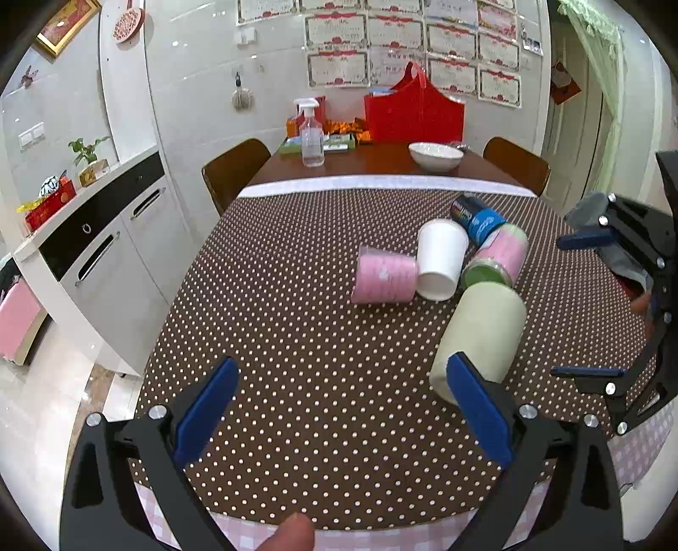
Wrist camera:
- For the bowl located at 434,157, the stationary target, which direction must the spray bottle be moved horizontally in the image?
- Right.
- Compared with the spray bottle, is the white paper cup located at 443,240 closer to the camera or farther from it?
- Closer.
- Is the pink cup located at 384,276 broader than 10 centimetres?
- No.
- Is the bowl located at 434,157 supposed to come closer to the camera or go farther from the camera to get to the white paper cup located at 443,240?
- Closer.
